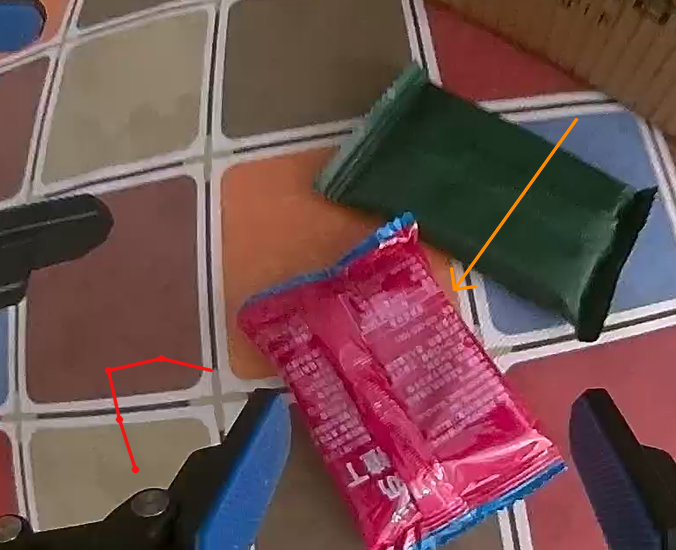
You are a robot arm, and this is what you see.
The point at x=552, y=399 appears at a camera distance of 13.7cm.
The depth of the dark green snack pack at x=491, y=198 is 14.2cm.
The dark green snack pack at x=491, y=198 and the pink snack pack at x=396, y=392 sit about 5.9cm from each other.
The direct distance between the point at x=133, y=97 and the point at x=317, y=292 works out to 10.9cm.
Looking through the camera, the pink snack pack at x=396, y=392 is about 12.8cm away.
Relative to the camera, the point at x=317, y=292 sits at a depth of 13.8cm.
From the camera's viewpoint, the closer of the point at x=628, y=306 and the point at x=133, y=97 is the point at x=628, y=306.
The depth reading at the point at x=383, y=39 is 17.7cm.
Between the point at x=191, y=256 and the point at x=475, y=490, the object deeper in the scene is the point at x=191, y=256.
